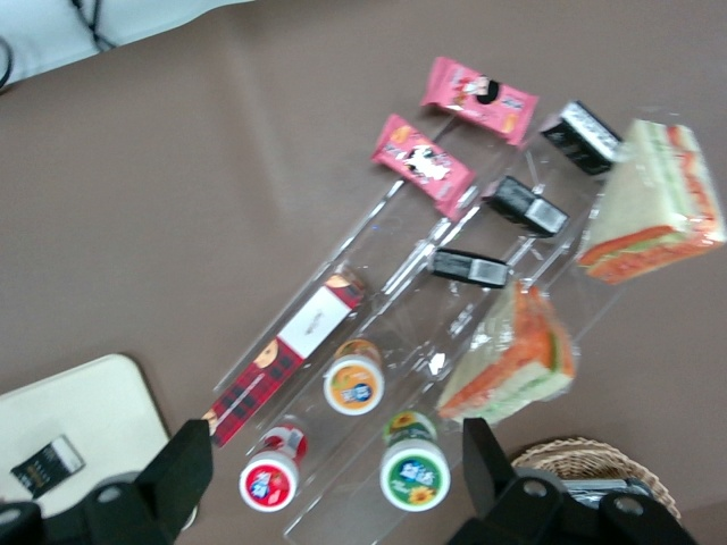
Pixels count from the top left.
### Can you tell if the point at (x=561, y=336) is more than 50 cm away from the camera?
No

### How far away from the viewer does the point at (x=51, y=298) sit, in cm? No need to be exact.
59 cm

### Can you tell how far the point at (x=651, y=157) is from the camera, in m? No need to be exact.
0.36 m

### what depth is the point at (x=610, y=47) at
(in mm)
531 mm

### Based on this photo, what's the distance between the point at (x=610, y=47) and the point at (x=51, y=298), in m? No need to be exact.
0.80 m

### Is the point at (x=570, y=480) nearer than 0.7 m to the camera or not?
Yes

